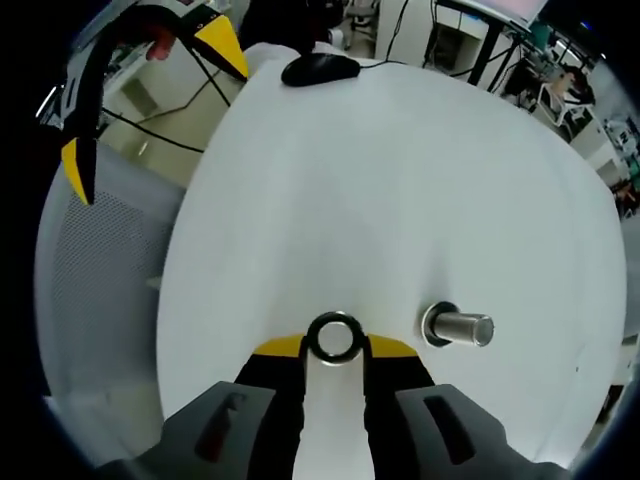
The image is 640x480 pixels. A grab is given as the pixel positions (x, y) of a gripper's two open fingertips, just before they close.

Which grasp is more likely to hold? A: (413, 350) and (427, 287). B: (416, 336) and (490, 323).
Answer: B

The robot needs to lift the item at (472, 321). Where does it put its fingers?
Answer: [[449, 356], [464, 297]]

